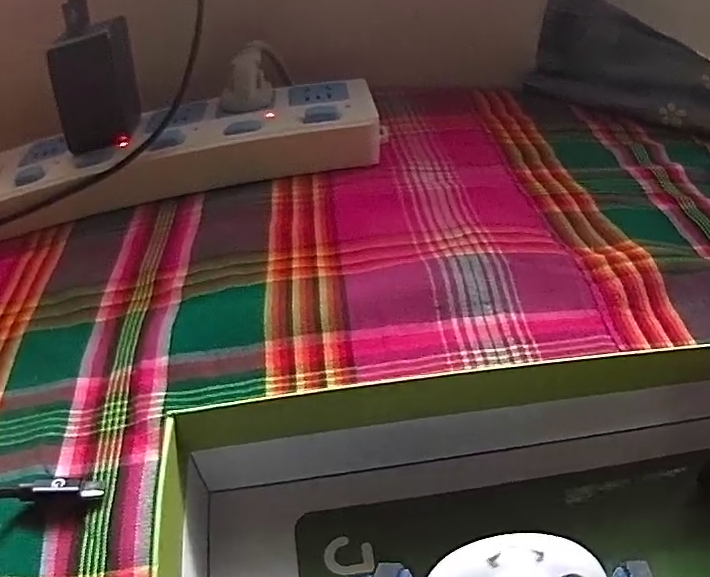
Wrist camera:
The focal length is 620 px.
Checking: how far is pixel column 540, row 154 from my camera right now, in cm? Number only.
33.8

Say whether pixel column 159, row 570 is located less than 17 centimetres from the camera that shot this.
yep

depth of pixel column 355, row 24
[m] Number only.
0.388

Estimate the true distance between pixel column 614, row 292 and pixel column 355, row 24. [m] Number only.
0.261

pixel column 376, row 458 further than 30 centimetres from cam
nope

